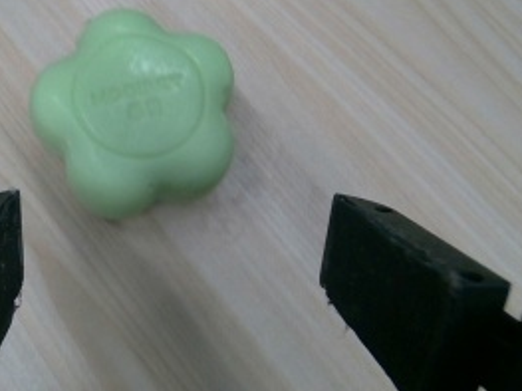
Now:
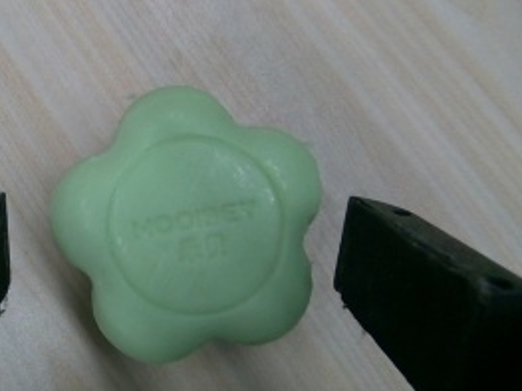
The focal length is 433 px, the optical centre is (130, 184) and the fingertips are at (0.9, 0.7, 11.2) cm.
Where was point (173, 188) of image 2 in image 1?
[120, 70]
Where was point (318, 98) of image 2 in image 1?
[238, 38]
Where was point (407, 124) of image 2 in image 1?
[310, 53]
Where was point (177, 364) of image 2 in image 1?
[144, 245]
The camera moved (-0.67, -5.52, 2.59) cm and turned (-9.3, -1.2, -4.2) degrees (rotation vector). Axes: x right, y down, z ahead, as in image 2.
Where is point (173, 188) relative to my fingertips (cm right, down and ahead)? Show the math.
In image 1: (120, 70)
Lens distortion: small
Without the rotation = (120, 70) rotated by (9.3, 1.2, 4.2) degrees = (140, -9)
Disparity in y = -9 - 188 = -197 px
Pixels from centre = -9 - 184 = -193 px
Depth = (focal length * move down - pixels from centre * move ahead) / disparity = (433 * (-5.52) - (-193) * 2.59) / (-197) = (-2390.16 - (-499.87)) / (-197) = -1890.29 / (-197) = 9.6 cm
Right of the camera = (x - centre x) * depth / focal length = (173 - 130) * 9.6 / 433 = 1.0 cm
Down from the camera = (y - centre y) * depth / focal length = (188 - 184) * 9.6 / 433 = 0.1 cm
Offset = (right, down, depth) - fingertips = (1.0, 0.1, 9.6) - (0.9, 0.7, 11.2) = (0.1, -0.6, -1.6) cm
Is that point where the fingertips would close? maybe
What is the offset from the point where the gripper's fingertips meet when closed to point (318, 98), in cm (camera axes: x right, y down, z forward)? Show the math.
In image 1: (238, 38)
Lens distortion: small
Without the rotation = (238, 38) rotated by (9.3, 1.2, 4.2) degrees = (270, -37)
Disparity in y = -37 - 98 = -135 px
Pixels from centre = -37 - 184 = -221 px
Depth = (focal length * move down - pixels from centre * move ahead) / disparity = (433 * (-5.52) - (-221) * 2.59) / (-135) = (-2390.16 - (-572.39)) / (-135) = -1817.77 / (-135) = 13.5 cm
Right of the camera = (x - centre x) * depth / focal length = (318 - 130) * 13.5 / 433 = 5.9 cm
Down from the camera = (y - centre y) * depth / focal length = (98 - 184) * 13.5 / 433 = -2.7 cm
Offset = (right, down, depth) - fingertips = (5.9, -2.7, 13.5) - (0.9, 0.7, 11.2) = (5.0, -3.4, 2.3) cm
Is that point where the fingertips would close? no
